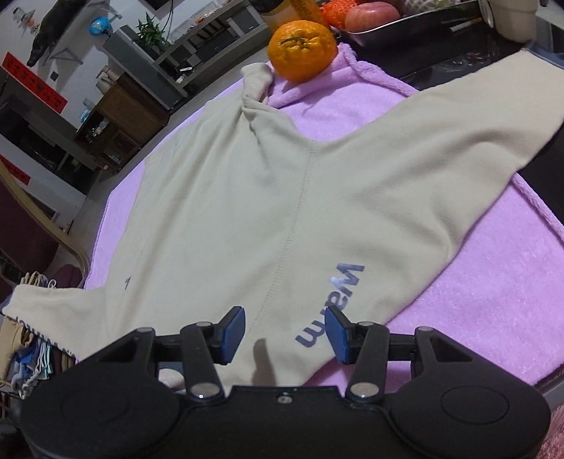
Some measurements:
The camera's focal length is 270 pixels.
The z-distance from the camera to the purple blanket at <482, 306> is 12.2 centimeters.
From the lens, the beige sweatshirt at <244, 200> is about 28.0 centimeters away.
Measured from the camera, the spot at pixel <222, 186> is 31.9 centimeters away.
